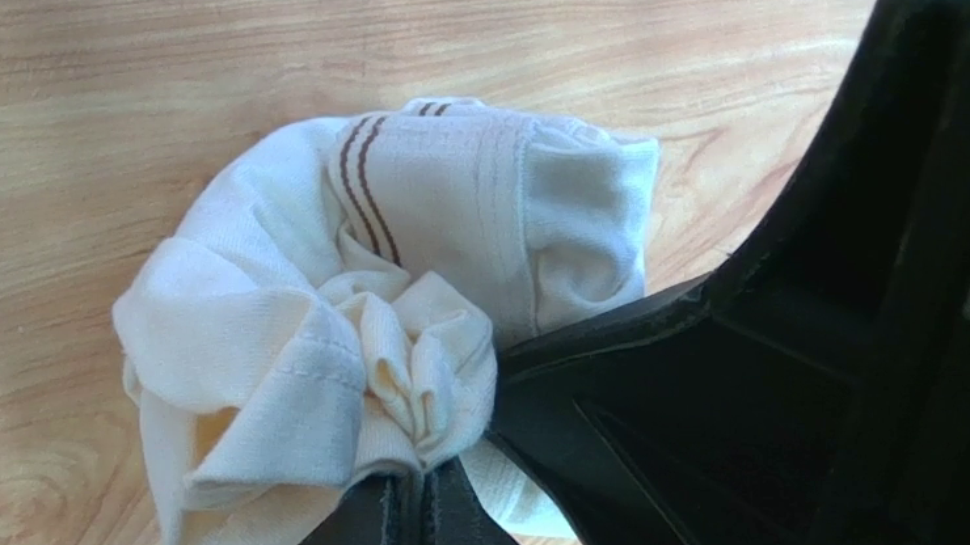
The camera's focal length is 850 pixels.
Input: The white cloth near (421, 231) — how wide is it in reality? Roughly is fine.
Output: 3 in
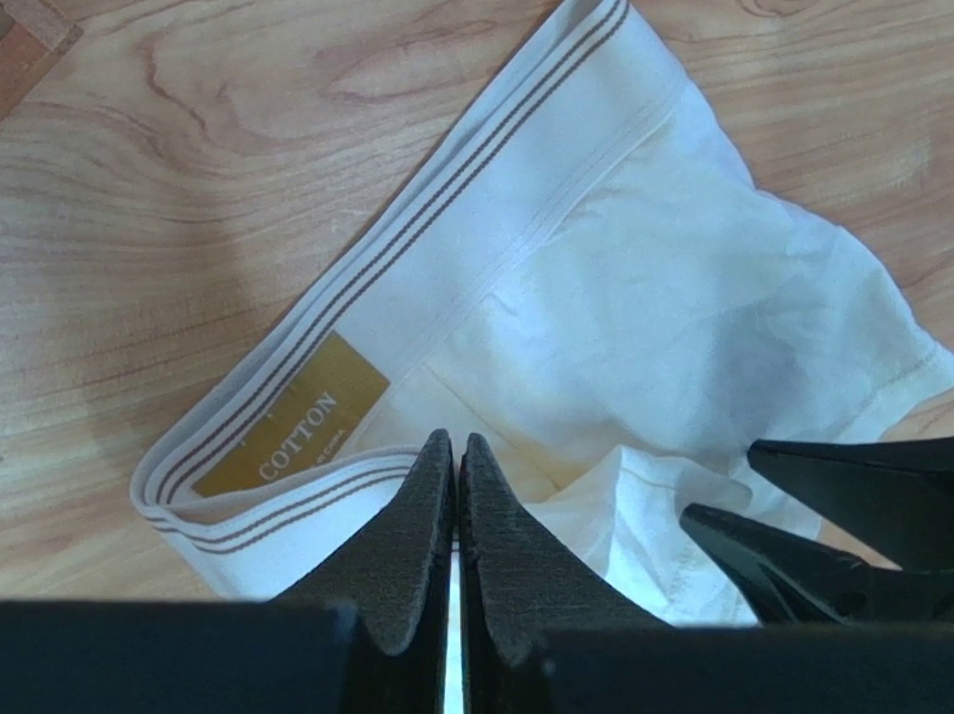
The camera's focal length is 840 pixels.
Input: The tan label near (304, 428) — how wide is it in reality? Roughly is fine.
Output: 1 in
